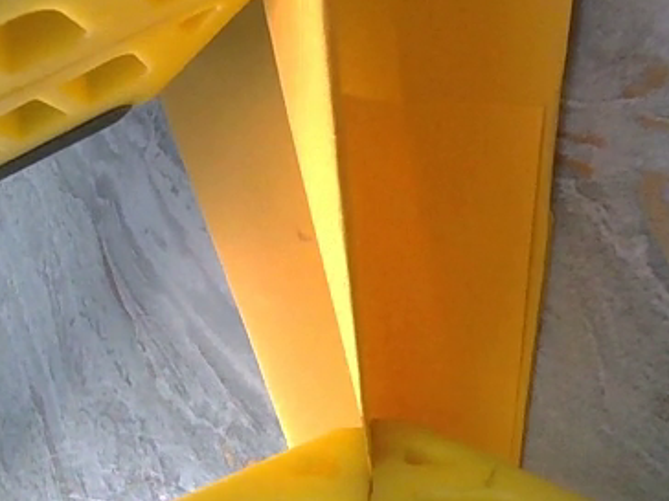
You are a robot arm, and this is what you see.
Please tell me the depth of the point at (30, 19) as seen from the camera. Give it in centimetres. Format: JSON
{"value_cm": 7.3}
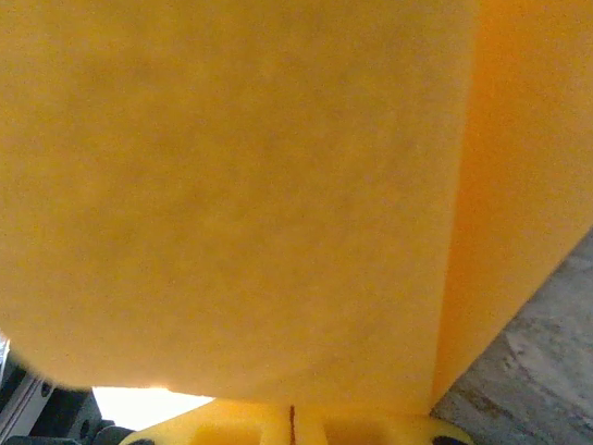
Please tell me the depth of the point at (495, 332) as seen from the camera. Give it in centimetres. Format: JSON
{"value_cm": 5.6}
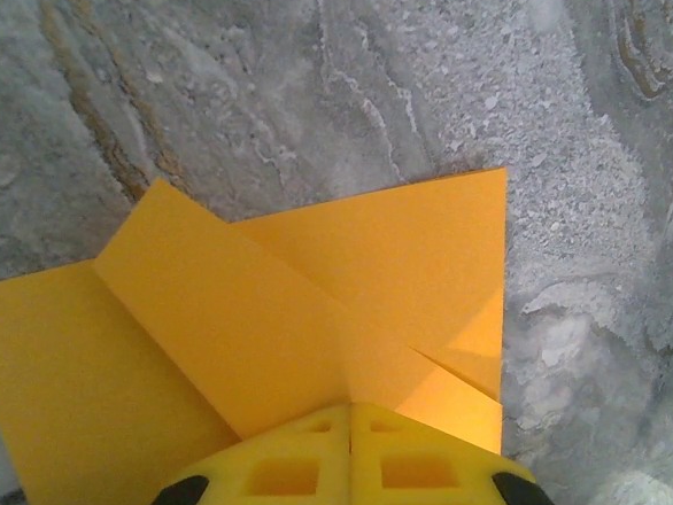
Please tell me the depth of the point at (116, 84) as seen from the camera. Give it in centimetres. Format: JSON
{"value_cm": 6.0}
